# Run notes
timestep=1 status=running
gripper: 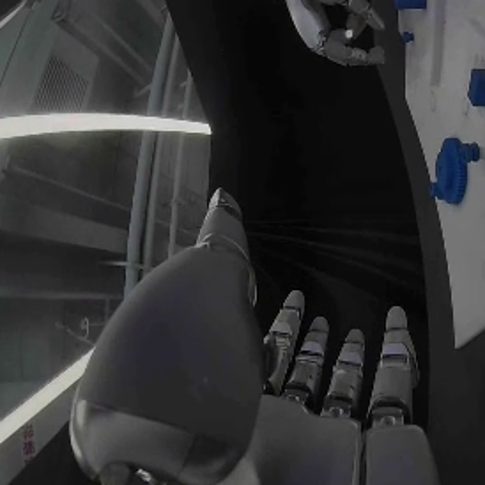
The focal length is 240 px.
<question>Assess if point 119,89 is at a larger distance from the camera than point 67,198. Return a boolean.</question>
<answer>true</answer>
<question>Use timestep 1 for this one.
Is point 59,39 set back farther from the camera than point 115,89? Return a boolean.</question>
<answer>false</answer>
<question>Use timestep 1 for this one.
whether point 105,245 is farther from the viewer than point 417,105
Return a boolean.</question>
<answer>true</answer>
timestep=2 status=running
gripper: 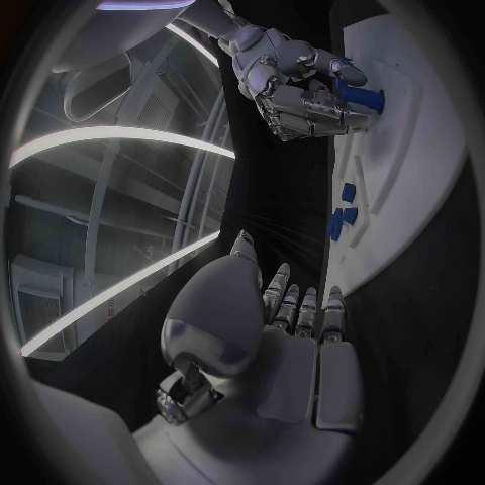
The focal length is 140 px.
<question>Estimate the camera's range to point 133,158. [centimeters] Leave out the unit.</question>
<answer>164</answer>
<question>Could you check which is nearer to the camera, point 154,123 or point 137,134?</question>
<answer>point 137,134</answer>
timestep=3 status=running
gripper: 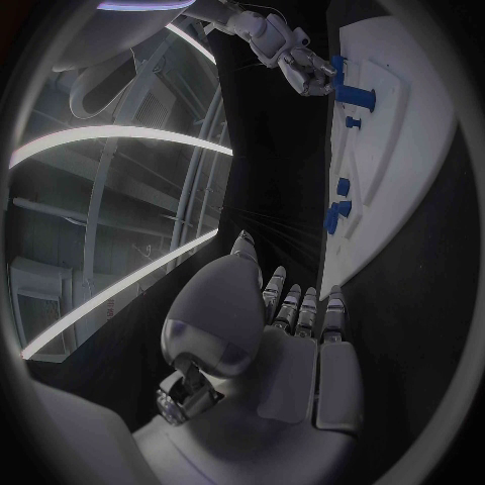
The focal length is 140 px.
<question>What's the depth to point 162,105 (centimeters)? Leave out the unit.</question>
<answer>183</answer>
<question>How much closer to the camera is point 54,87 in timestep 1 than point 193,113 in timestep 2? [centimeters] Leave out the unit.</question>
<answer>55</answer>
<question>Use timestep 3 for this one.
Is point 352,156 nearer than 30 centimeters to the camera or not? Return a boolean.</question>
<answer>true</answer>
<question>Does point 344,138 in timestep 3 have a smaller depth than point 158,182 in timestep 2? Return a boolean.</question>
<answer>true</answer>
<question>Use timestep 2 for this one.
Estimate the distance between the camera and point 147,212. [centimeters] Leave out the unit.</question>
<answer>213</answer>
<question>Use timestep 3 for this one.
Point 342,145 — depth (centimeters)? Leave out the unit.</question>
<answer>20</answer>
